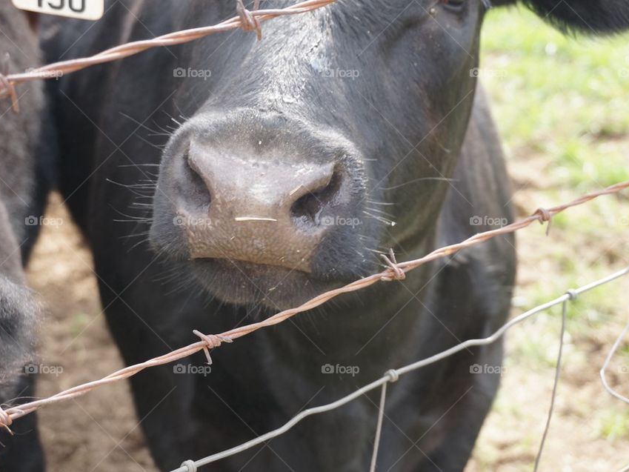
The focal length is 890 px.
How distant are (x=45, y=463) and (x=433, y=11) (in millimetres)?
2258

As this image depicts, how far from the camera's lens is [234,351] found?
343cm

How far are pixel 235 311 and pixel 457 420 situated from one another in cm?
122

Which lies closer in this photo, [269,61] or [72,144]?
[269,61]

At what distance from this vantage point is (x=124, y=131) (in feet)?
12.6

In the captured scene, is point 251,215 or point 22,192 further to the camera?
point 22,192

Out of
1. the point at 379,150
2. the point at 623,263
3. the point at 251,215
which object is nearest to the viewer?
the point at 251,215

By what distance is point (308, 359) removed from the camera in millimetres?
3397

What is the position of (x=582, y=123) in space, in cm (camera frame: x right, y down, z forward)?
(201, -84, 660)

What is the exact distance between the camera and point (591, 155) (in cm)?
626

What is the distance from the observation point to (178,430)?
3.55m

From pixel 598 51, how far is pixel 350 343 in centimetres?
494

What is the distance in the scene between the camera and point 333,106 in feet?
8.39

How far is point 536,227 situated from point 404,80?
3135 mm

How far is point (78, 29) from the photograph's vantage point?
4.65 metres

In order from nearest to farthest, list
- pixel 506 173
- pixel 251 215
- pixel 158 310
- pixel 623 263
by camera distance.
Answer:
pixel 251 215
pixel 158 310
pixel 506 173
pixel 623 263

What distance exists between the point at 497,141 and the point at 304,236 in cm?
241

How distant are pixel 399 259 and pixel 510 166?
10.9ft

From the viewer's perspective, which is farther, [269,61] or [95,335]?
[95,335]

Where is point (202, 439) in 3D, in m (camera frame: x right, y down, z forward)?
(-0.44, 0.80, 3.51)

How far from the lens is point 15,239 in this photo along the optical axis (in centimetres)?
366

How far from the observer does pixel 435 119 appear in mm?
3128

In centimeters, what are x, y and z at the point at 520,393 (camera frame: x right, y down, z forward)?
(111, 85, 478)
